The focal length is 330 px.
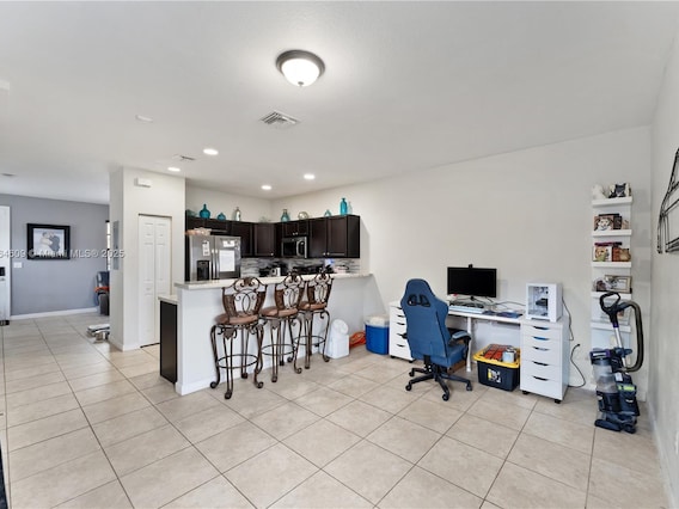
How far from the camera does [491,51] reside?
195 cm

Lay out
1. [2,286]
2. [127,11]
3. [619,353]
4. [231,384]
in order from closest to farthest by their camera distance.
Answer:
[127,11]
[619,353]
[231,384]
[2,286]

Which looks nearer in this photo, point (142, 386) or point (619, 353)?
point (619, 353)

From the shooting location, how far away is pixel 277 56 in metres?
2.05

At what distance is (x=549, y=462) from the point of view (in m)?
2.16

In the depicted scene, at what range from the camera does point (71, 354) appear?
477cm

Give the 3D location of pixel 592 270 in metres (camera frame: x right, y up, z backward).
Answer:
(2.61, -0.16, -3.25)

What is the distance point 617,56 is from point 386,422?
307 centimetres

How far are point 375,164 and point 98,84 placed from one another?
301cm

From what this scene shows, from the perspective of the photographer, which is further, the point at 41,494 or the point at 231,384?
the point at 231,384

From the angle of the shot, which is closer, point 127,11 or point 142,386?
point 127,11

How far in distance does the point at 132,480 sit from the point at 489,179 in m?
4.39

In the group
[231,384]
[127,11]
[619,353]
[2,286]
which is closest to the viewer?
[127,11]

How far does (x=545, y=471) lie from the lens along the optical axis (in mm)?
2076

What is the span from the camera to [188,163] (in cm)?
451

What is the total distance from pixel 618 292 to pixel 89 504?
169 inches

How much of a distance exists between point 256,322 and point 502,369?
264 cm

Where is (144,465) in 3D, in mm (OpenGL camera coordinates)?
(-1293, -1404, -2241)

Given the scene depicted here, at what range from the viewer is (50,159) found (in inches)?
175

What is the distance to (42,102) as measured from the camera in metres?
2.76

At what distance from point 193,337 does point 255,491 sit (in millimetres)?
1875

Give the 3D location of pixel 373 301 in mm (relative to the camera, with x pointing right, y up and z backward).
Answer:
(578, -776, -5374)

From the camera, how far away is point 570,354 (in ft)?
11.2
